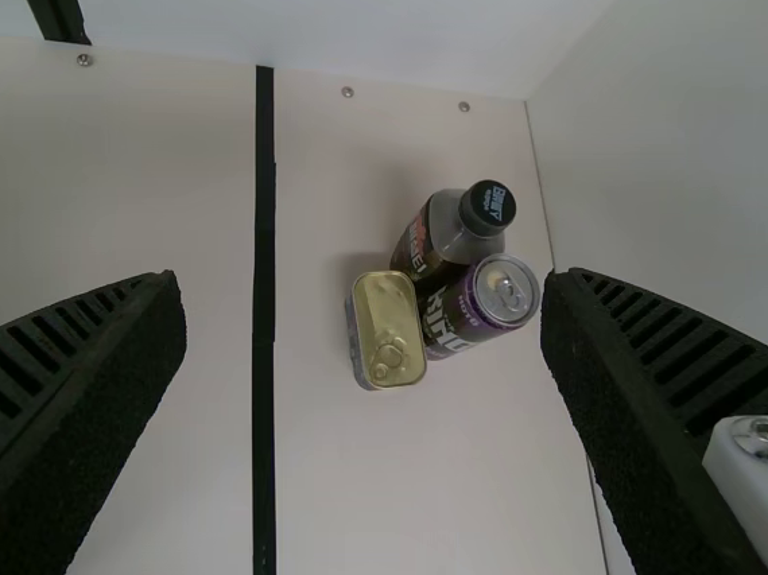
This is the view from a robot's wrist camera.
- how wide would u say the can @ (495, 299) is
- 2.0 in
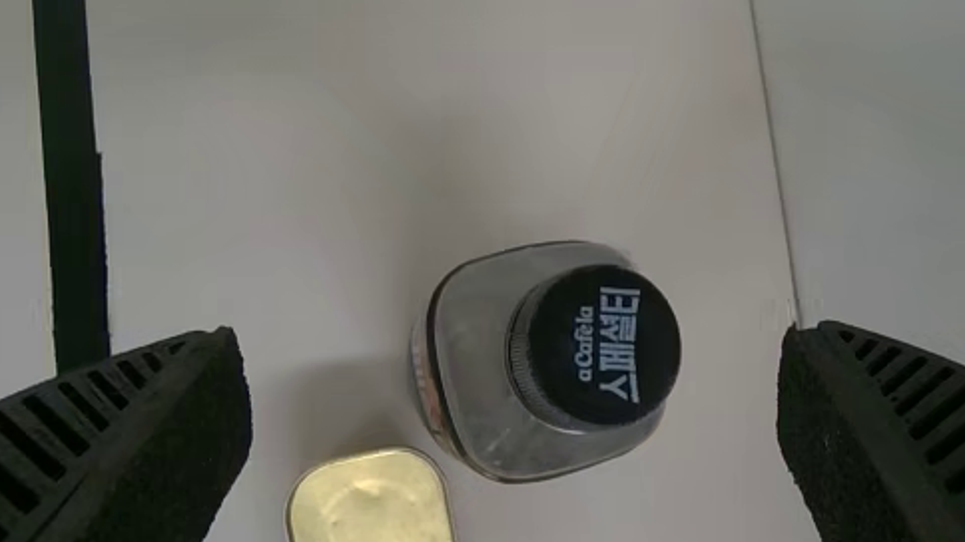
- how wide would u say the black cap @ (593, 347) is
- 1.6 in
